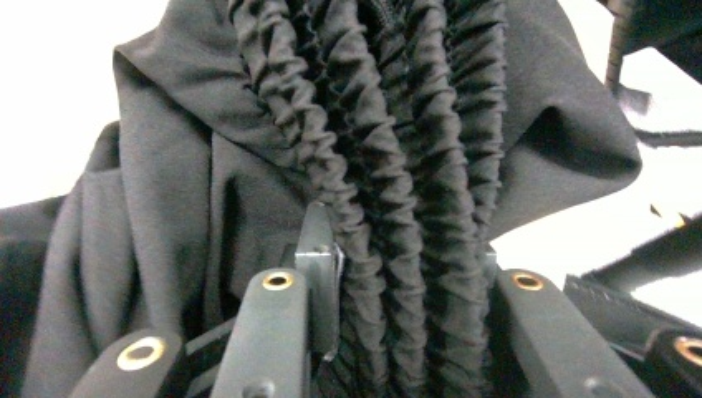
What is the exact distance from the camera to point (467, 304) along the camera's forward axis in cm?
6.7

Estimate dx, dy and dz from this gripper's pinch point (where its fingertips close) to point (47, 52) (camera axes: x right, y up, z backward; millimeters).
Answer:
(-200, 100, -110)

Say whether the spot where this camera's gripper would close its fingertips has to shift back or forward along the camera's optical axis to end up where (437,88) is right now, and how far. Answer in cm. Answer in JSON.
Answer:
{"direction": "back", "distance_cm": 4.6}

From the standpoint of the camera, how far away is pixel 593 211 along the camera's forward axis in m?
0.24

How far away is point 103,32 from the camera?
235 mm

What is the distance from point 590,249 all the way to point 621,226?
33 mm

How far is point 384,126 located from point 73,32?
0.27 meters

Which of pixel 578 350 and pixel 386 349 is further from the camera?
pixel 386 349

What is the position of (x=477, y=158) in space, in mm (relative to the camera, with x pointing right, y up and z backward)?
(26, 8, -73)

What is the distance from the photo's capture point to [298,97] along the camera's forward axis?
2.83 inches

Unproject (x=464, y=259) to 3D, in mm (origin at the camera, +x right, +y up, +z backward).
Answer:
(21, -11, -68)

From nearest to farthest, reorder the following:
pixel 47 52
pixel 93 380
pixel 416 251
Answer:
pixel 93 380 → pixel 416 251 → pixel 47 52

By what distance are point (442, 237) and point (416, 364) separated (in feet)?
0.09

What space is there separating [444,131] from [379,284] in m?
0.03

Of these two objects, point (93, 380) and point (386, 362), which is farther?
point (386, 362)

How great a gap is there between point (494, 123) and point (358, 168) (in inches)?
1.13

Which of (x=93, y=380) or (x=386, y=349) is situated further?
(x=386, y=349)

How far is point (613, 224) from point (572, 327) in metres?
0.22

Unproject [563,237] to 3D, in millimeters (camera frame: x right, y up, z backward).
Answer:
(136, -25, -228)

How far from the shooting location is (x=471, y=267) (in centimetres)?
6.8

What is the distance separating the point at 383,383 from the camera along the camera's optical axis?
7.9 centimetres

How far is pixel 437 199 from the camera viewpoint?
2.77 inches

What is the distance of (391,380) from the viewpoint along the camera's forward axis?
0.262 ft

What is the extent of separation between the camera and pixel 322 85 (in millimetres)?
74

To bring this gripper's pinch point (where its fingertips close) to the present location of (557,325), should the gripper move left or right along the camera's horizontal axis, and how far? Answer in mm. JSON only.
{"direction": "right", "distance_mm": 26}

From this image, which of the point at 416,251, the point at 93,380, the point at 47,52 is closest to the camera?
the point at 93,380

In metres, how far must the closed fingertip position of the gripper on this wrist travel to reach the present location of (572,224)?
0.18
